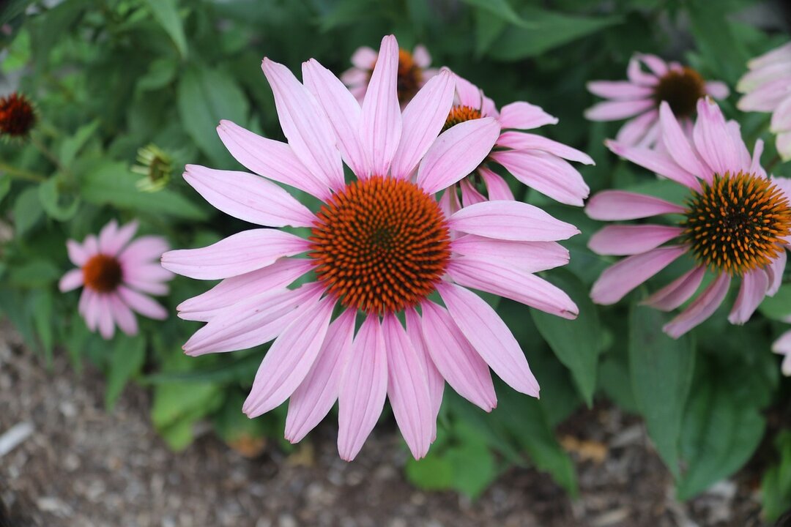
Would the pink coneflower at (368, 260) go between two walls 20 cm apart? yes
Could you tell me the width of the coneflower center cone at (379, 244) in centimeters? around 3.2 cm
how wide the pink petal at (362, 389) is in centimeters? around 1.0 cm
